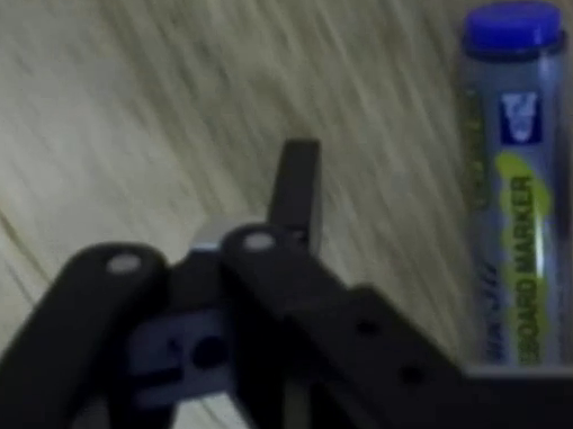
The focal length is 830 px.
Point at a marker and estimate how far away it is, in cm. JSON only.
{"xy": [516, 42], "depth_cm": 14.1}
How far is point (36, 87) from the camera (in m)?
0.16
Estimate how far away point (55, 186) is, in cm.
16.4
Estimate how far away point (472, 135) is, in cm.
15.1
